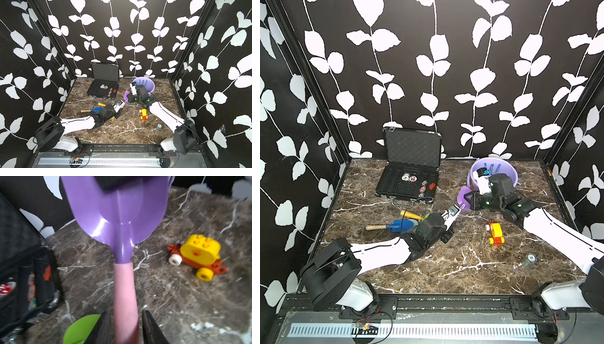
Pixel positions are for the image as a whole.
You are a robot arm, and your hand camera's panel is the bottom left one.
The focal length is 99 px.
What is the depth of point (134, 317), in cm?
7.5
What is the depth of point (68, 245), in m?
0.360
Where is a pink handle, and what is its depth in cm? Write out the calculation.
Position in the image: (125, 295)
Endpoints: (114, 306), (137, 305)
Apparent size = √((137 - 114)² + (306 - 305)²) = 23 px
Real size ≈ 1.8 cm
Distance from the camera = focal length × real size / apparent size = 99 × 1.8 / 23 = 7.7 cm
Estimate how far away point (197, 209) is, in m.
0.362
